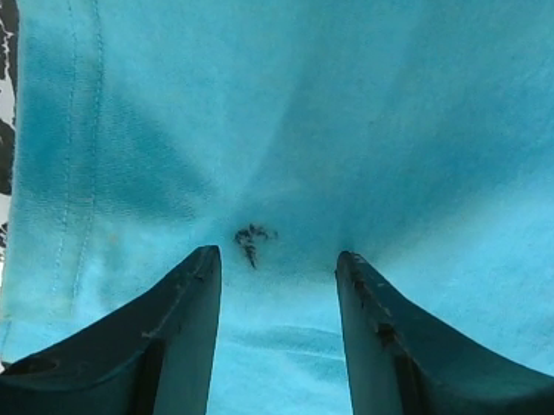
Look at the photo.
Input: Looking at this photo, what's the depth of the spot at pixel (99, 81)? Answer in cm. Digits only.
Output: 14.5
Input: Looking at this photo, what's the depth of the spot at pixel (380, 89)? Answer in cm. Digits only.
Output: 13.4
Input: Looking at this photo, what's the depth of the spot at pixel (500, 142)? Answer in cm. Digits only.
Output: 13.3
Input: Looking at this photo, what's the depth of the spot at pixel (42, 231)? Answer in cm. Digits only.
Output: 17.0
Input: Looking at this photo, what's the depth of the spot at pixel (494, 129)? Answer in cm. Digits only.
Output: 13.2
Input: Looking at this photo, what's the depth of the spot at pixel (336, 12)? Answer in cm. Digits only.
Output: 12.5
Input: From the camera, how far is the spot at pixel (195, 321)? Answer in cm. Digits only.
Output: 10.7
